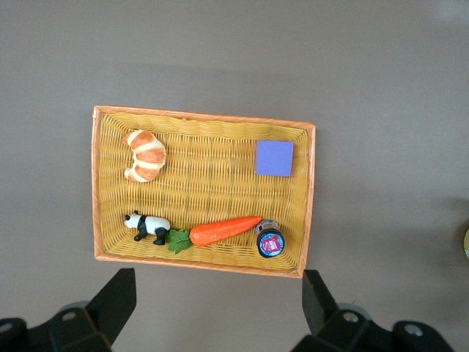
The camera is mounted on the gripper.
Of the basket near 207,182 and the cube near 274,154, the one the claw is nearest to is the cube.
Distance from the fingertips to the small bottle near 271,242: 33.7 cm.
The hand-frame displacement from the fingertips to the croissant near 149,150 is 14.9 cm left, 8.3 cm up and 35.7 cm forward.
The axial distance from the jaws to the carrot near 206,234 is 37.5 cm.
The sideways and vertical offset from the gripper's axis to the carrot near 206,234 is 4.9 cm left and 7.6 cm down.
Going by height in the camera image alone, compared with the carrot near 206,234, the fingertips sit lower.
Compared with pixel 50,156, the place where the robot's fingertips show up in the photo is lower.
